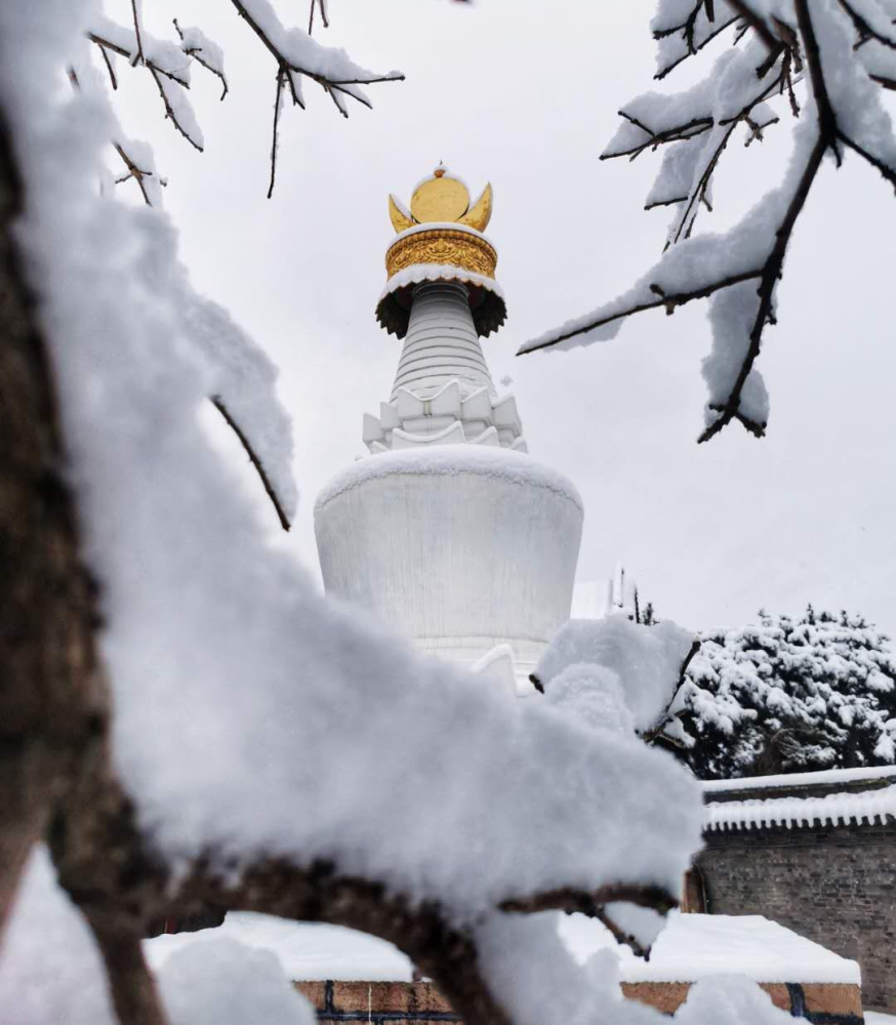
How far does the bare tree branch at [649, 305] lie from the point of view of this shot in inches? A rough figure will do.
41 inches

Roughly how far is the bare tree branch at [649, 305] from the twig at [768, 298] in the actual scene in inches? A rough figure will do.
4 inches

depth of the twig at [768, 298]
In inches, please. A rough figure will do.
41 inches

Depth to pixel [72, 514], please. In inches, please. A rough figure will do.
31 inches

